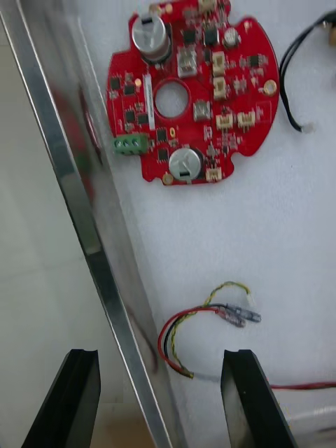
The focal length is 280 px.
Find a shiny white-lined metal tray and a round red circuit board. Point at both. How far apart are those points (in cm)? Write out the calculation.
Shiny white-lined metal tray: at (70, 175), depth ≈ 13.8 cm
Round red circuit board: at (192, 91), depth ≈ 14.3 cm
Difference across the image ≈ 7.6 cm
Depth difference = 14.3 − 13.8 = 0.5 cm
Total distance = √(difference across the image² + depth difference²) = √(7.6² + 0.5²) = 7.6 cm
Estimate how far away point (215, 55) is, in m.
0.135
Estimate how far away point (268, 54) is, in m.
0.133
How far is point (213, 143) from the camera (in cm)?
14.7
